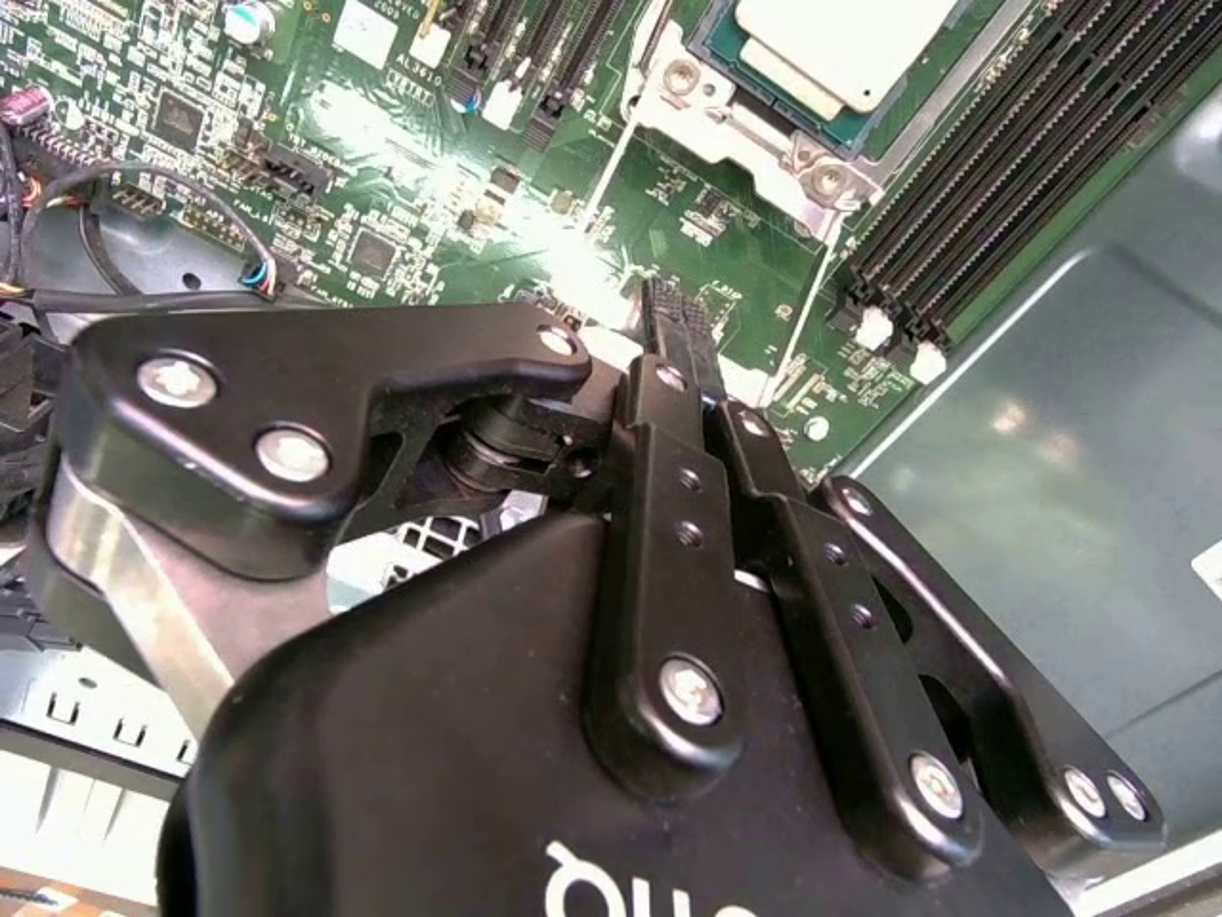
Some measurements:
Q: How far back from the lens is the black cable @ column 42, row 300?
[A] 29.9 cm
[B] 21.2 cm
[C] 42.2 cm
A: B
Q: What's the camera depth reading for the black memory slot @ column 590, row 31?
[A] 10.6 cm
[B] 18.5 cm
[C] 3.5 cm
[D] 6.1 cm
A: B
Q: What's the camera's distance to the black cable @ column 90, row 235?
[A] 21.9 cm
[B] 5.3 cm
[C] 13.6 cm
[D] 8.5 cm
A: A
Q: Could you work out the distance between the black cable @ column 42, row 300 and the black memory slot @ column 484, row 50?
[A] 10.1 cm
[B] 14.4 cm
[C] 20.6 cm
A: B
